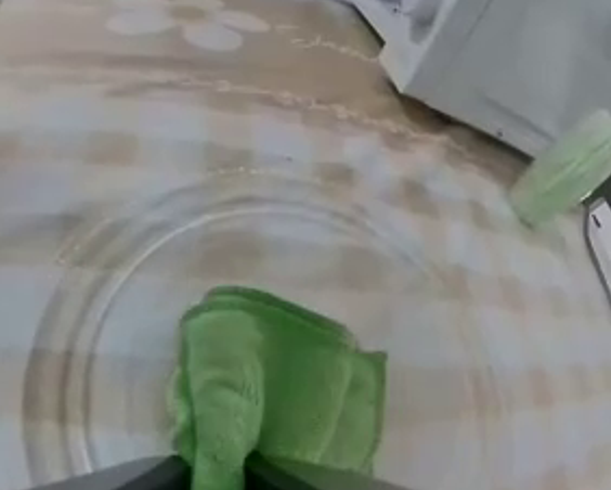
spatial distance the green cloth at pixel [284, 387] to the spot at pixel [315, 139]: 18.6 cm
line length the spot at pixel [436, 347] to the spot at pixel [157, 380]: 14.8 cm
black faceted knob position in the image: black faceted knob not visible
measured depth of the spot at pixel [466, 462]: 14.8 cm
